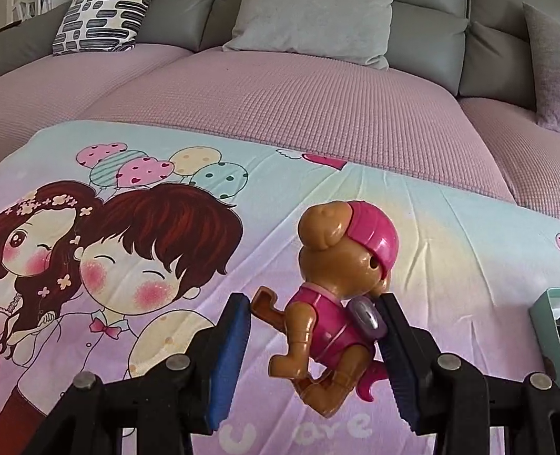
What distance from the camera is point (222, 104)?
0.472 m

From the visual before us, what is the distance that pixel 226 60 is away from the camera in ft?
2.079

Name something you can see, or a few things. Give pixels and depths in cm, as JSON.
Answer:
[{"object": "bed", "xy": [443, 257], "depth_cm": 26.0}]

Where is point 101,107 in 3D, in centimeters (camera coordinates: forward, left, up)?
(48.3, 32.1, 20.8)

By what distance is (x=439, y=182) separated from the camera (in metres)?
0.379

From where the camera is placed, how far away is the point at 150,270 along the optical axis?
0.233 metres

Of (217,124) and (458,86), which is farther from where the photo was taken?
(458,86)

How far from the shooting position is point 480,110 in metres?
0.669

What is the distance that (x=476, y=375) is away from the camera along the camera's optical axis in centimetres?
6.4

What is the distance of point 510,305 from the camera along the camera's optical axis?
0.724ft

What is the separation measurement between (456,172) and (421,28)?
58.0 centimetres

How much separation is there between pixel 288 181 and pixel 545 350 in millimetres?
288

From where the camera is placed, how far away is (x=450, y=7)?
694mm

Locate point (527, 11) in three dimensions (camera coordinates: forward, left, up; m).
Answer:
(0.562, -0.693, 0.624)

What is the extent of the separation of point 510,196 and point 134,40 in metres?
1.048

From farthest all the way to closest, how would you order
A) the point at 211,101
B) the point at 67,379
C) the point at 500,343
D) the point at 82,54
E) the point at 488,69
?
the point at 82,54
the point at 488,69
the point at 211,101
the point at 500,343
the point at 67,379

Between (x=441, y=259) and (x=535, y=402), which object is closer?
(x=535, y=402)

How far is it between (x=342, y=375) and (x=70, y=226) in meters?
0.269
